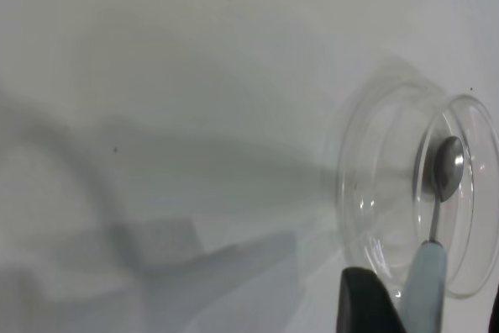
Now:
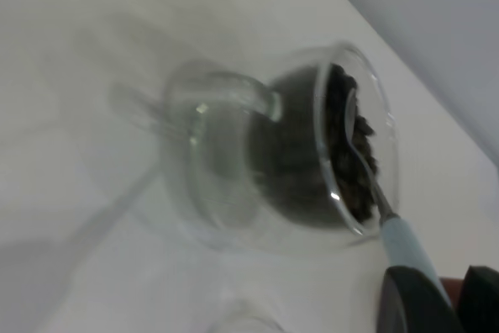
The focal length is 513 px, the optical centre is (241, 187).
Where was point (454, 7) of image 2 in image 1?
out of view
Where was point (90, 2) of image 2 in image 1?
out of view
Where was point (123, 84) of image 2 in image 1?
out of view
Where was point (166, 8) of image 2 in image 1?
out of view
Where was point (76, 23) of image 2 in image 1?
out of view
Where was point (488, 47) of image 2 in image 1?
out of view
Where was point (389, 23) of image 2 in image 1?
out of view
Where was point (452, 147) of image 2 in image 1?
out of view
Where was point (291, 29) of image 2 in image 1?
out of view
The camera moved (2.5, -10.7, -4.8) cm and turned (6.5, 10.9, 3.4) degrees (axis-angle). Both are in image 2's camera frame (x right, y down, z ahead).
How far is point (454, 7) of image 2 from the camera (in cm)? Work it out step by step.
Match in image 1: out of view, so can't triangulate
Depth by eye ≈ 50.2 cm
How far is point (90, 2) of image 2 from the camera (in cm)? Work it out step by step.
Match in image 1: out of view, so can't triangulate
Depth by eye ≈ 21.6 cm
